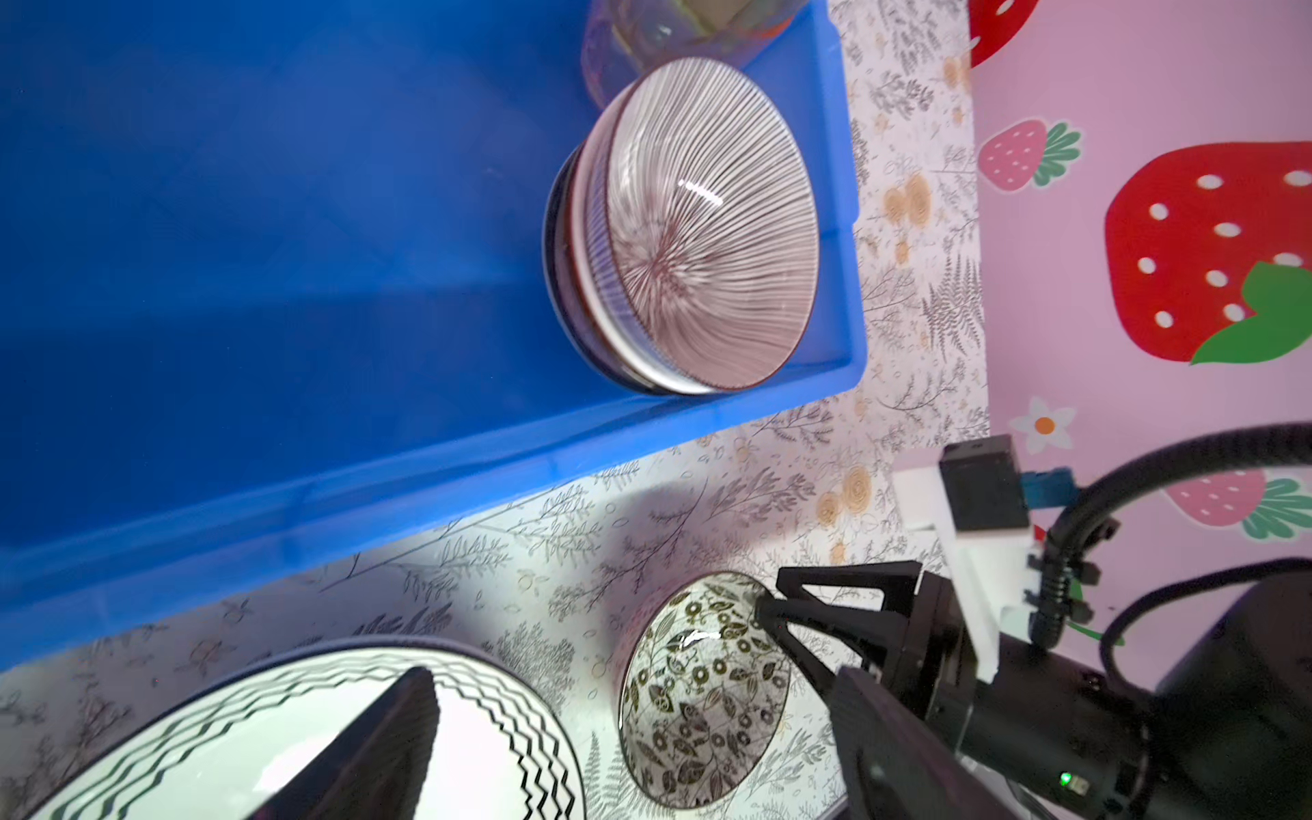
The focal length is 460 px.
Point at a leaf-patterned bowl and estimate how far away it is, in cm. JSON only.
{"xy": [704, 695], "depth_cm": 28.8}
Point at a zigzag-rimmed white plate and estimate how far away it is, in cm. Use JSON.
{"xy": [202, 767], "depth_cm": 16.9}
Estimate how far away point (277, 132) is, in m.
0.19
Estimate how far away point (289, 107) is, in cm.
19.3
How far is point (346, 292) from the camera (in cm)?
20.4
